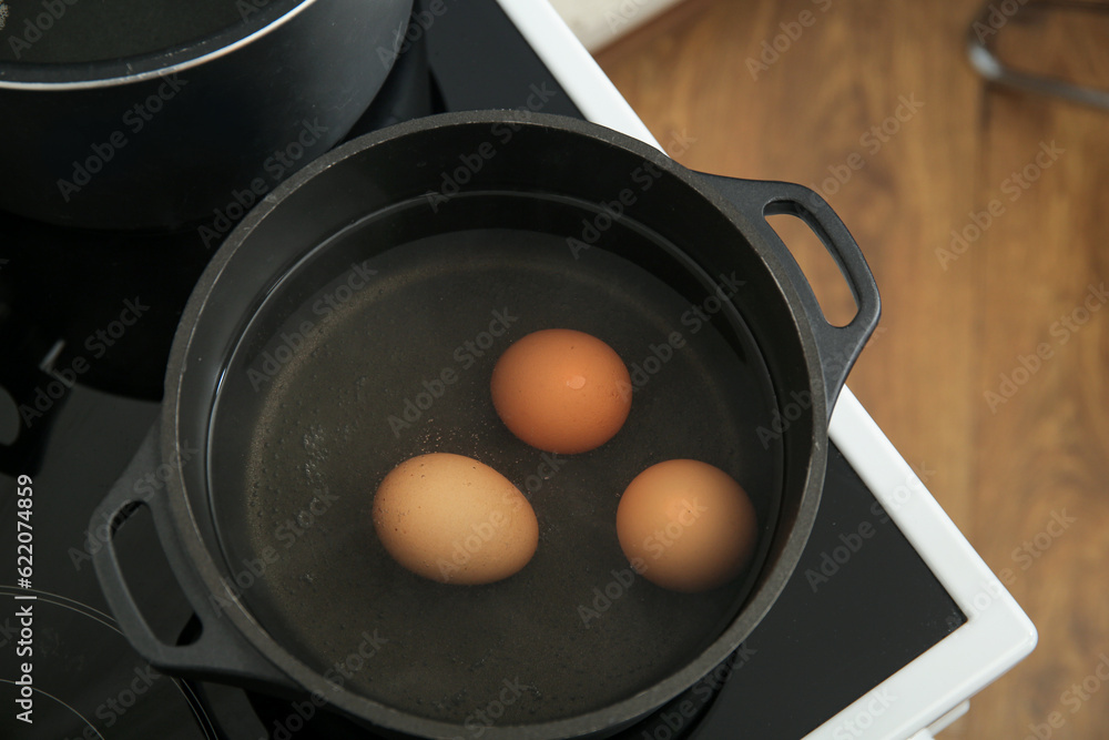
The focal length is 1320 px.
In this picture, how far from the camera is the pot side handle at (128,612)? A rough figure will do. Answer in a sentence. The picture puts the pot side handle at (128,612) at a depth of 399 millimeters.
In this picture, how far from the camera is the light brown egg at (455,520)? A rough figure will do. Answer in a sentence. The picture puts the light brown egg at (455,520) at a depth of 475 millimeters.
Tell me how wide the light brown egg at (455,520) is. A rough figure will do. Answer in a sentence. Width-wise, the light brown egg at (455,520) comes in at 45 millimeters.
